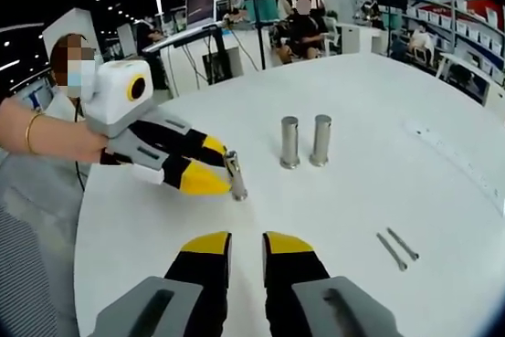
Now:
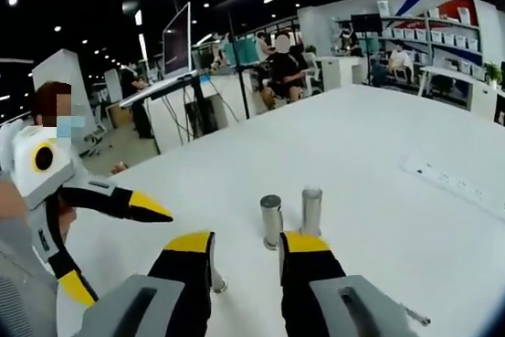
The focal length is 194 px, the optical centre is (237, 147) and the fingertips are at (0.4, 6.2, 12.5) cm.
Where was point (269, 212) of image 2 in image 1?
[287, 129]
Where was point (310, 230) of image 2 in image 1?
[319, 153]
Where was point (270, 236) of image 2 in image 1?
[286, 155]
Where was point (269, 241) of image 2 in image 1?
[285, 160]
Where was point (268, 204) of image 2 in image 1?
[287, 122]
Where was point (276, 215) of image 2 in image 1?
[293, 133]
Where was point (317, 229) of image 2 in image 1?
[325, 156]
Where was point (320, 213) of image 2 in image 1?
[328, 138]
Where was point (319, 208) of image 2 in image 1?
[328, 134]
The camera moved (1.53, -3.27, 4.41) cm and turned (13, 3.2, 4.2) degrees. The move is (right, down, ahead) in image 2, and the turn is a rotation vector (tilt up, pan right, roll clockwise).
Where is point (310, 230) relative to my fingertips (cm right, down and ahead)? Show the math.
Match in image 1: (319, 153)
Lens distortion: too large to triangulate
Depth ≈ 17.4 cm
Right of the camera ≈ 7.5 cm
Down from the camera ≈ 8.4 cm
Offset = (right, down, depth) - fingertips = (7.5, 8.4, 17.4) - (0.4, 6.2, 12.5) = (7.1, 2.2, 4.9) cm
Would closing now pinch that exact spot? no
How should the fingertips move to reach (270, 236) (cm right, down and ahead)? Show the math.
Match in image 1: (286, 155)
Lens distortion: too large to triangulate
Depth ≈ 17.7 cm
Right of the camera ≈ 3.3 cm
Down from the camera ≈ 8.8 cm
Offset = (right, down, depth) - fingertips = (3.3, 8.8, 17.7) - (0.4, 6.2, 12.5) = (2.9, 2.6, 5.2) cm
Would closing now pinch that exact spot? no
